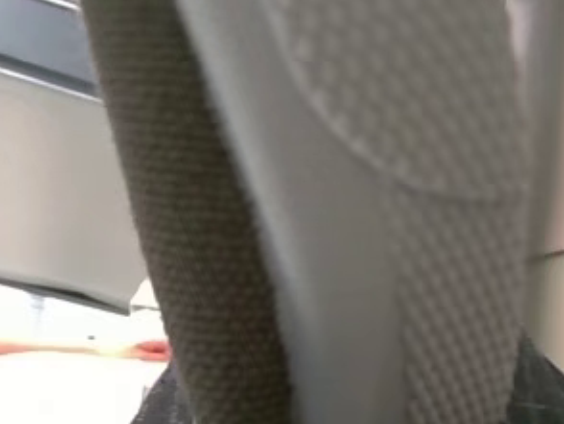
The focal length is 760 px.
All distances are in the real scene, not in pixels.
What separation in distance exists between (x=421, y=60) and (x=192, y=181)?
2.1 centimetres

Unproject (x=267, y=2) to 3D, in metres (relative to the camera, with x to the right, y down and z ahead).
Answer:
(-0.001, -0.017, 0.062)

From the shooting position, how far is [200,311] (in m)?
0.06

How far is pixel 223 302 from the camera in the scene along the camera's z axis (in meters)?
0.06

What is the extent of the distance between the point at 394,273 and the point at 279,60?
0.065ft

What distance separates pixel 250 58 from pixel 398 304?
2.4 cm

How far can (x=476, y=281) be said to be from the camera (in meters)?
0.06

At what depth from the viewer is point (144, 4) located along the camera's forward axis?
0.07 meters

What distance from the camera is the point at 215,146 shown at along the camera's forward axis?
65mm

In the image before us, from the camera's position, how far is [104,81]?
0.219ft

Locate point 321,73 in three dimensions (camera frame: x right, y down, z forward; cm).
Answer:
(0.3, -1.1, 6.3)

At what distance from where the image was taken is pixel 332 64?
63mm

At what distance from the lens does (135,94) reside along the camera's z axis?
66mm

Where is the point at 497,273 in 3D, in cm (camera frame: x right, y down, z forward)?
(1.7, 0.5, 6.1)

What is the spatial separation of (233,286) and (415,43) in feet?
0.08

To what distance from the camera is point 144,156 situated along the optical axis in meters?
0.07

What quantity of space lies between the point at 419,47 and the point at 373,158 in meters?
0.01
